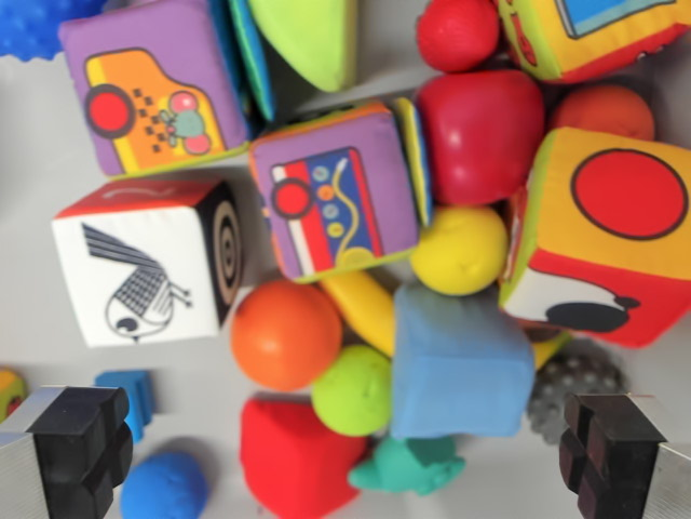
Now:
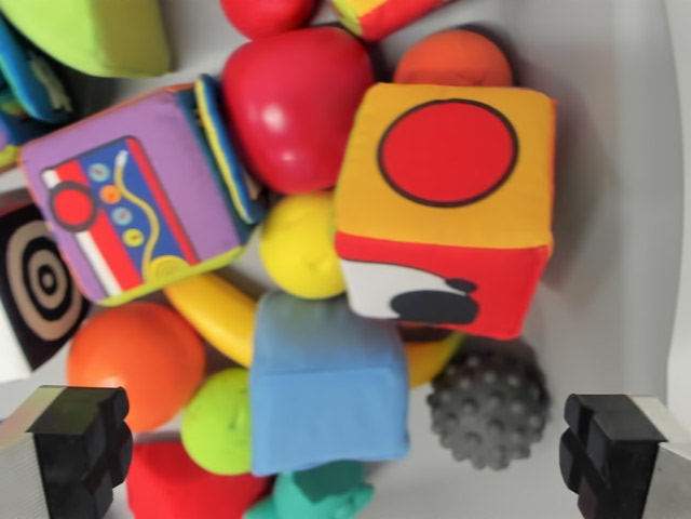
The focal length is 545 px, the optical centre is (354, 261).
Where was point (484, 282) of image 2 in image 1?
[647, 303]
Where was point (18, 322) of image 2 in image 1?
[216, 287]
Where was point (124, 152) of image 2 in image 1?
[345, 160]
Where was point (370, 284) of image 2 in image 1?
[542, 292]
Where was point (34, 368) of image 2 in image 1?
[220, 327]
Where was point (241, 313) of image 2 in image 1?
[382, 300]
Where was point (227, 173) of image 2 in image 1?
[421, 185]
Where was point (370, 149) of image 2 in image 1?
[564, 182]
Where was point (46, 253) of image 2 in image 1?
[228, 230]
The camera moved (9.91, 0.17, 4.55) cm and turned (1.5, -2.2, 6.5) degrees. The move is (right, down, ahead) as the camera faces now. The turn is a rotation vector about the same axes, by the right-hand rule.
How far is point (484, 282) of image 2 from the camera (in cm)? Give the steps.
Same point in image 1: (647, 303)
Lens distortion: small
Without the rotation = (647, 303) rotated by (-1.5, 2.2, -6.5) degrees = (679, 283)
Shift in x = 679 - 484 = 195 px
Pixels from centre = 679 - 354 = 325 px
Depth = (focal length · move right - pixels from centre · move ahead) / shift = (545 · 9.91 - 325 · 4.55) / 195 = (5400.95 - 1478.75) / 195 = 3922.2 / 195 = 20.1 cm
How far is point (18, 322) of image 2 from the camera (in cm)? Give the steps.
Same point in image 1: (216, 287)
Lens distortion: small
Without the rotation = (216, 287) rotated by (-1.5, 2.2, -6.5) degrees = (242, 315)
Shift in x = 242 - 18 = 224 px
Pixels from centre = 242 - 354 = -112 px
Depth = (focal length · move right - pixels from centre · move ahead) / shift = (545 · 9.91 - (-112) · 4.55) / 224 = (5400.95 - (-509.6)) / 224 = 5910.55 / 224 = 26.4 cm
